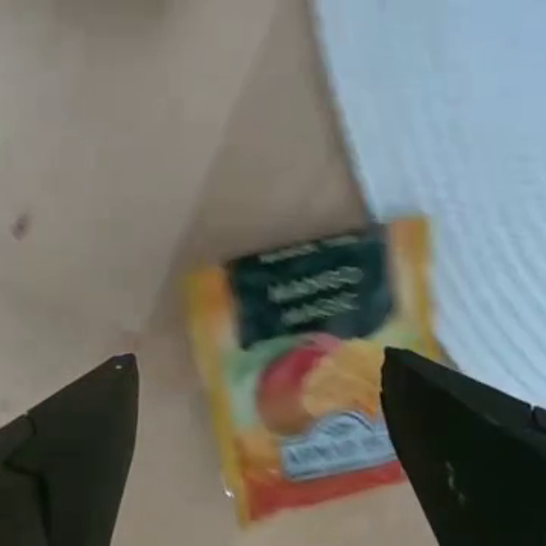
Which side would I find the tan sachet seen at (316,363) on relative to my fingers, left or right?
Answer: right
